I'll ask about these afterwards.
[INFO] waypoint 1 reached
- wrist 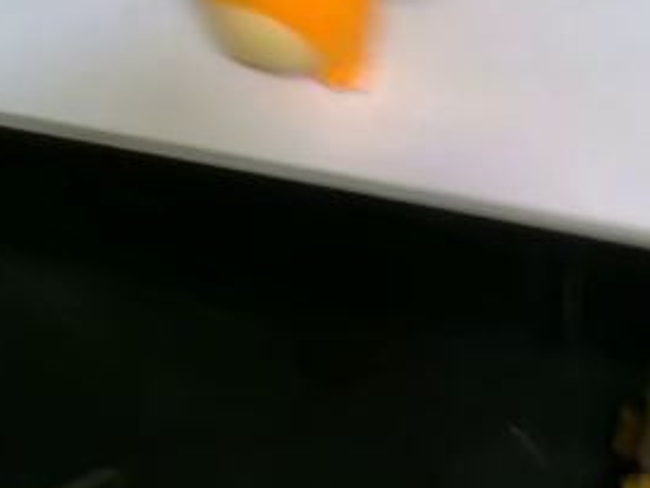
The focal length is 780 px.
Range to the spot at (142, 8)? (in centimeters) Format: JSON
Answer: {"answer_cm": 34}
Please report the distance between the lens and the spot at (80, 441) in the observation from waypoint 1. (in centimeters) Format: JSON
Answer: {"answer_cm": 36}
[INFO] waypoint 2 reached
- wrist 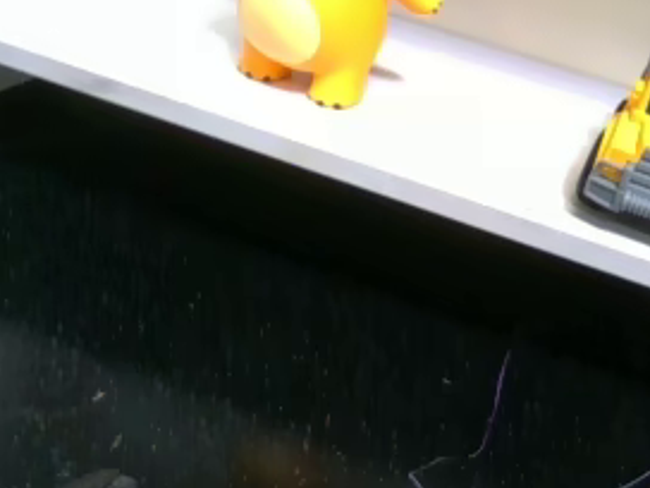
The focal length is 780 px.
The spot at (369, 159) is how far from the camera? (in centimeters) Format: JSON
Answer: {"answer_cm": 32}
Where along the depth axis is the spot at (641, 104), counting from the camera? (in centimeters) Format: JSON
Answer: {"answer_cm": 29}
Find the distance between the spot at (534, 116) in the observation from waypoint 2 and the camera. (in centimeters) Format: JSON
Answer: {"answer_cm": 38}
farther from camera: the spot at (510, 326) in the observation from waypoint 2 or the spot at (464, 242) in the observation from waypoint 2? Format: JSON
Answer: {"answer": "spot at (464, 242) in the observation from waypoint 2"}
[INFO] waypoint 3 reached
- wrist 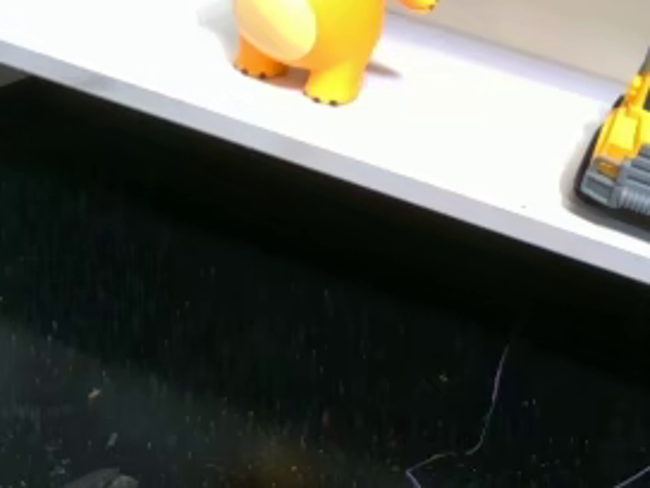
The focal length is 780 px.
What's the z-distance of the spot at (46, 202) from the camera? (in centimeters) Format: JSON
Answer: {"answer_cm": 44}
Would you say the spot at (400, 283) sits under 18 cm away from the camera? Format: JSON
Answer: {"answer": false}
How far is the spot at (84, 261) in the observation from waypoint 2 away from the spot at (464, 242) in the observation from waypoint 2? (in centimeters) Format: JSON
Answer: {"answer_cm": 20}
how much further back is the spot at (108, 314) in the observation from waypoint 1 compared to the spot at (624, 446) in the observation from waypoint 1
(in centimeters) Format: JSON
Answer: {"answer_cm": 6}
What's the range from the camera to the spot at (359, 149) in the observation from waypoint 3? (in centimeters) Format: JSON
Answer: {"answer_cm": 33}
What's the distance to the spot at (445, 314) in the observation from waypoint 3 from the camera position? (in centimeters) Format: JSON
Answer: {"answer_cm": 39}
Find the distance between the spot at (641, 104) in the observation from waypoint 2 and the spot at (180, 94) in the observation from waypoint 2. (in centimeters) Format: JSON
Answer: {"answer_cm": 19}
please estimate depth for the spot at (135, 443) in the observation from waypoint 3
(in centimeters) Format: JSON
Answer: {"answer_cm": 30}
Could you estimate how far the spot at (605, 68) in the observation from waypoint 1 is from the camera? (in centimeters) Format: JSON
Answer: {"answer_cm": 30}
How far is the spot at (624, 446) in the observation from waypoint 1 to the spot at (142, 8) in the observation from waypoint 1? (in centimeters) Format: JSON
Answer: {"answer_cm": 28}
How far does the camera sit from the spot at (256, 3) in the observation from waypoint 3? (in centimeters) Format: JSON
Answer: {"answer_cm": 34}
